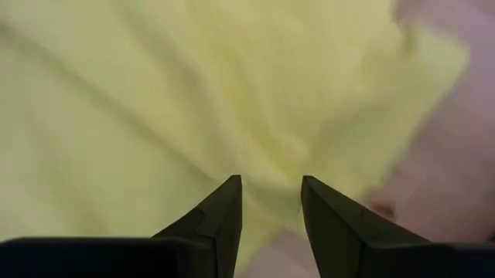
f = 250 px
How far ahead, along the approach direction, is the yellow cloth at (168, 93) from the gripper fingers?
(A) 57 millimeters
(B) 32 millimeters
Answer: A
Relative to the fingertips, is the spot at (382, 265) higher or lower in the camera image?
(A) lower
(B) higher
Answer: A
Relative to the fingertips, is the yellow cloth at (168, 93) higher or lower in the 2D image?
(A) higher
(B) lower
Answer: A
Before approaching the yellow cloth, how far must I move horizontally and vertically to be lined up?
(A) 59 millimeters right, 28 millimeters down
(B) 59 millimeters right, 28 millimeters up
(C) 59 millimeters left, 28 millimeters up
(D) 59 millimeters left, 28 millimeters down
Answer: C
